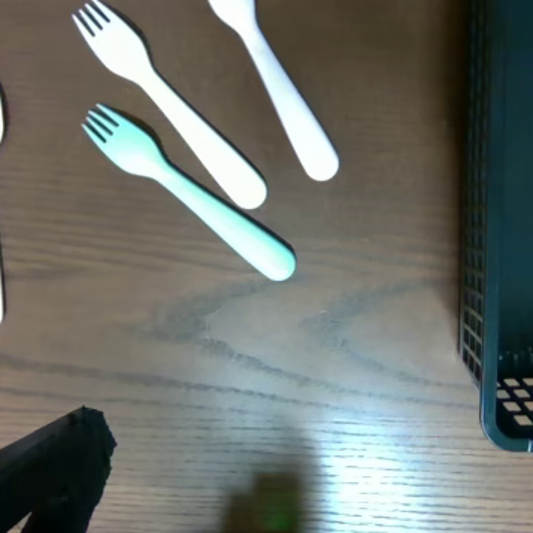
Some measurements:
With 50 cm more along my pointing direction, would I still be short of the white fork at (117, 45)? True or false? False
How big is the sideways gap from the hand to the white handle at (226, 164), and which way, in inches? Should be 2.4 in to the left.
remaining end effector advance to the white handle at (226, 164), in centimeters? About 22.7 cm along the axis.
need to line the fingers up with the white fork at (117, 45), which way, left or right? Left, as far as I can tell.
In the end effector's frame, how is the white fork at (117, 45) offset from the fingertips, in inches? It's 4.9 in to the left, 2.5 in up and 9.8 in forward in the gripper's frame.
